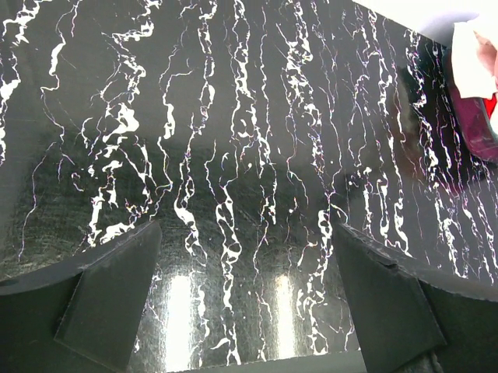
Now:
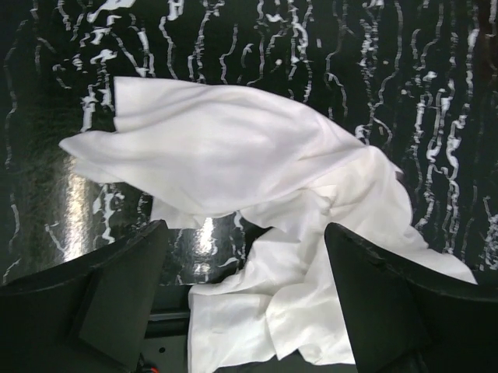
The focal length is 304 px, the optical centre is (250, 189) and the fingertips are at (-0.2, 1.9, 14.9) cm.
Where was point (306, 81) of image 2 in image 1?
[273, 179]
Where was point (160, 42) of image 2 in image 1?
[158, 154]
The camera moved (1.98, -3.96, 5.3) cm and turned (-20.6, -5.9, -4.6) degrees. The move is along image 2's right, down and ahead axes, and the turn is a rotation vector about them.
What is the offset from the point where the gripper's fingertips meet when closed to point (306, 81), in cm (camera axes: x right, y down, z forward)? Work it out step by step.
Match in image 1: (273, 179)
Lens distortion: small
Corrected for the turn = (273, 179) rotated by (20.6, 5.9, 4.6) degrees = (314, 66)
Parallax in y = 66 − 81 = -15 px
Pixels from centre = 66 − 189 = -123 px
Depth = (focal length × move down − pixels from centre × move ahead) / parallax = (304 × (-3.96) − (-123) × 5.3) / (-15) = (-1203.84 − (-651.9)) / (-15) = -551.94 / (-15) = 36.8 cm
Right of the camera = (x − centre x) × depth / focal length = (306 − 250) × 36.8 / 304 = 6.8 cm
Down from the camera = (y − centre y) × depth / focal length = (81 − 189) × 36.8 / 304 = -13.1 cm
Offset = (right, down, depth) − fingertips = (6.8, -13.1, 36.8) − (-0.2, 1.9, 14.9) = (7.0, -15.0, 21.9) cm
Would the fingertips close on that exact spot? no
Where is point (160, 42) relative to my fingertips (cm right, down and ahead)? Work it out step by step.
Match in image 1: (158, 154)
Lens distortion: small
Corrected for the turn = (158, 154) rotated by (20.6, 5.9, 4.6) degrees = (191, 29)
Parallax in x = 191 − 160 = 31 px
Pixels from centre = 191 − 250 = -59 px
Depth = (focal length × move right − pixels from centre × move ahead) / parallax = (304 × 1.98 − (-59) × 5.3) / 31 = (601.92 − (-312.7)) / 31 = 914.62 / 31 = 29.5 cm
Right of the camera ≈ -8.8 cm
Down from the camera ≈ -14.4 cm
Offset = (right, down, depth) − fingertips = (-8.8, -14.4, 29.5) − (-0.2, 1.9, 14.9) = (-8.6, -16.3, 14.6) cm
Would the fingertips close on that exact spot? no
